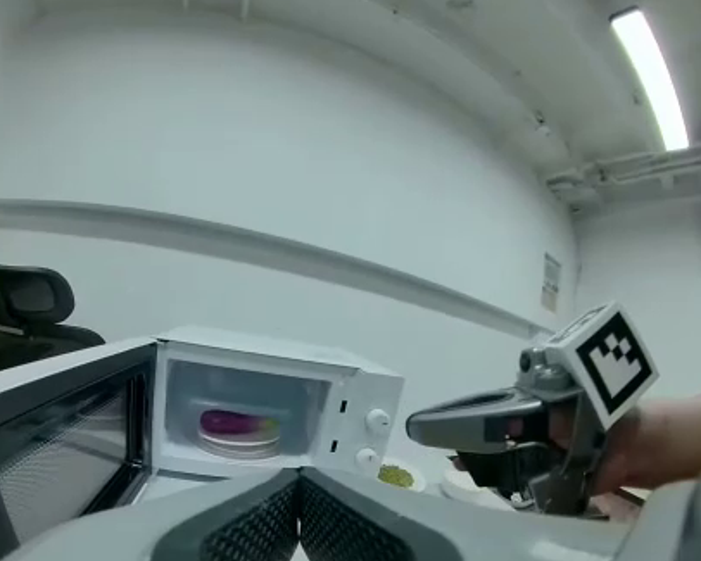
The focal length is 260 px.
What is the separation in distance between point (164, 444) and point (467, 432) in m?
0.48

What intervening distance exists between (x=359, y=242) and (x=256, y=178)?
700 millimetres

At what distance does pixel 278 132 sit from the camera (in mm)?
1476

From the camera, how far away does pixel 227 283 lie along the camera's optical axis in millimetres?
1393

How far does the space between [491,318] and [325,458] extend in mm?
2300

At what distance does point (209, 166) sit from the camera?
4.241 feet

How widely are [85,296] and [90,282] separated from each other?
0.09 m

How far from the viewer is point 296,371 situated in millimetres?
405

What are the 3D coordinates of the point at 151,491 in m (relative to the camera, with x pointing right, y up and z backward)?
(-0.314, -0.328, -0.252)

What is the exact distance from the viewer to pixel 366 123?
174.4 centimetres

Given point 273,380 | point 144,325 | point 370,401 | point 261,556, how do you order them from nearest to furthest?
point 261,556, point 370,401, point 273,380, point 144,325

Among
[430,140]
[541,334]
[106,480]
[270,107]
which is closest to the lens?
[106,480]

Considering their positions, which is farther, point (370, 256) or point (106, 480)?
point (370, 256)

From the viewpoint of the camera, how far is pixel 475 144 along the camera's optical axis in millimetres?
2232

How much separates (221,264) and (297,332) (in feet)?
1.98

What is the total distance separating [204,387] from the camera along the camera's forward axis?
57.7 cm

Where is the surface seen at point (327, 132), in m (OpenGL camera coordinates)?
(-0.120, 0.943, -1.610)

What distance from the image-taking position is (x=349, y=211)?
5.301ft

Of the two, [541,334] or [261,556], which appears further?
[541,334]

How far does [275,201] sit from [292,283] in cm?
48.8

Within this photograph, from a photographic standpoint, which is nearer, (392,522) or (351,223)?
(392,522)

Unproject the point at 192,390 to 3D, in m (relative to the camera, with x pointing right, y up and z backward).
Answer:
(-0.412, -0.279, -0.559)

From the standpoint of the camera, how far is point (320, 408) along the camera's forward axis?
1.483ft
